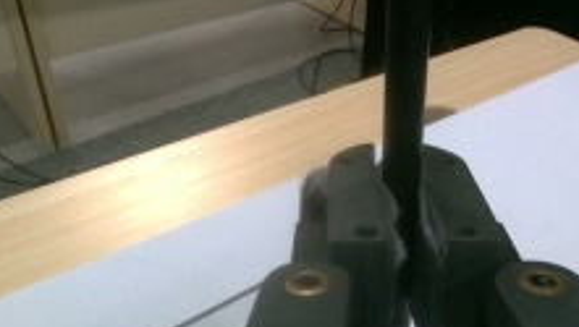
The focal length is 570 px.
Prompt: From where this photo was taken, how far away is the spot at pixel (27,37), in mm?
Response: 1283 mm

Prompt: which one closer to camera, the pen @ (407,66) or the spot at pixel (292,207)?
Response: the pen @ (407,66)

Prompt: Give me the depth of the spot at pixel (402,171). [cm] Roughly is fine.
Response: 9 cm

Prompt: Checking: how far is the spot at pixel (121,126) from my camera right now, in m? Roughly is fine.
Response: 1.61 m

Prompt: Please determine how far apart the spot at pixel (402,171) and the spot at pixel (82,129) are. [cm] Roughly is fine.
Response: 156 cm

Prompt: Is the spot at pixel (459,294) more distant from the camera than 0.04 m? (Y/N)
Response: Y

